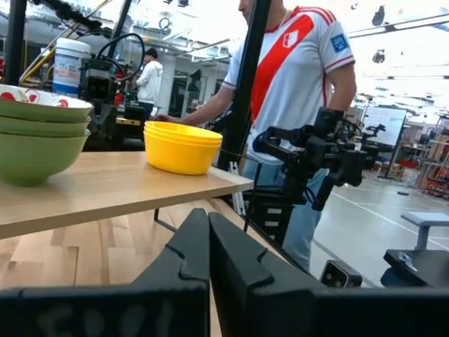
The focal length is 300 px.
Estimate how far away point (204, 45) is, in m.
3.909
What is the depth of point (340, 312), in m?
0.035
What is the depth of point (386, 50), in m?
3.678
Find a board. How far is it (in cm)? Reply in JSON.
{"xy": [384, 116], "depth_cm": 345.4}
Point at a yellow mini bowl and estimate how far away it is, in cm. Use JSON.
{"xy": [177, 157], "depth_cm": 44.8}
